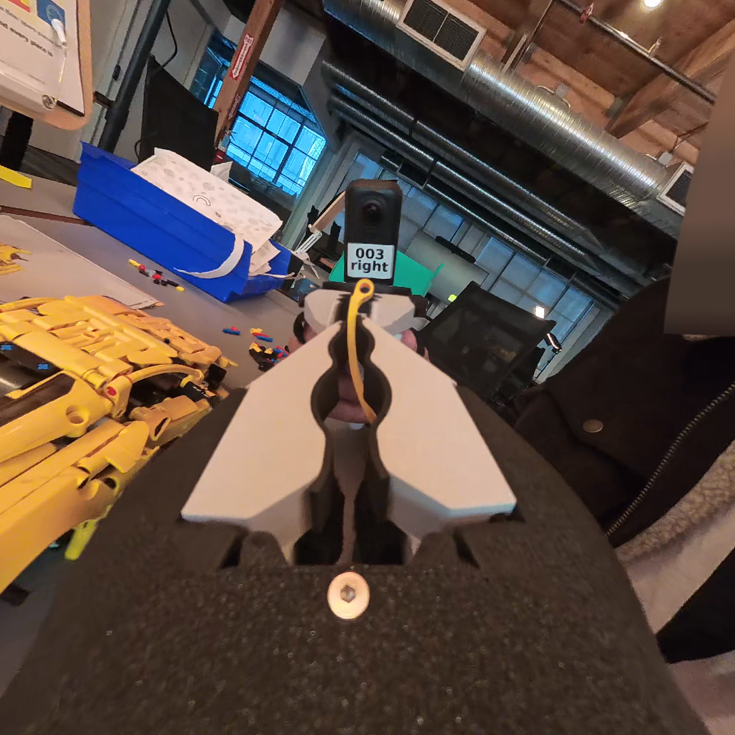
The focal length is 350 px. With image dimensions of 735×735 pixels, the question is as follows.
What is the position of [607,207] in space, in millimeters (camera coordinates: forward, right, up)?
(4697, 3231, 2186)

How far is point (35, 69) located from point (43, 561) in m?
0.47

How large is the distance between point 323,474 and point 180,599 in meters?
0.03

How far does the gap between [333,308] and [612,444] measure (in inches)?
9.72

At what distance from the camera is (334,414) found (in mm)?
279

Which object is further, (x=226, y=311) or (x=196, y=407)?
(x=226, y=311)

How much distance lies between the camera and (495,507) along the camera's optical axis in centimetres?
6.8

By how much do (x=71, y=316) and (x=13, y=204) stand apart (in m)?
0.41

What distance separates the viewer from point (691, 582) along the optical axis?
0.700 ft

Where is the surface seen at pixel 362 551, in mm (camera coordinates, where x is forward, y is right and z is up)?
(233, -4, -119)

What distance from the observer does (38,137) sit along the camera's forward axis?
3213 millimetres

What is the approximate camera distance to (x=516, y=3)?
3.02 meters

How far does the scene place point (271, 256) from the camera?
0.63 meters

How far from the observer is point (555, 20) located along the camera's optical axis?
2.98m

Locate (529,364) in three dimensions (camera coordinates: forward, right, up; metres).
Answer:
(3.387, 1.553, 0.040)

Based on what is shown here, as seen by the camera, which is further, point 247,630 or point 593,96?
point 593,96

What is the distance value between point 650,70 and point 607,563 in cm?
456.8

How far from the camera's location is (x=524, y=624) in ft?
0.16

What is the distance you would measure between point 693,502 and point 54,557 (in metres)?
0.35

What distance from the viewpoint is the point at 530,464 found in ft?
0.25

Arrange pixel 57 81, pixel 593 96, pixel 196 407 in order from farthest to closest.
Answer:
pixel 593 96, pixel 57 81, pixel 196 407

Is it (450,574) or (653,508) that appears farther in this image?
(653,508)

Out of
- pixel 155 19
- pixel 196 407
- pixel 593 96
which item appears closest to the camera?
pixel 196 407
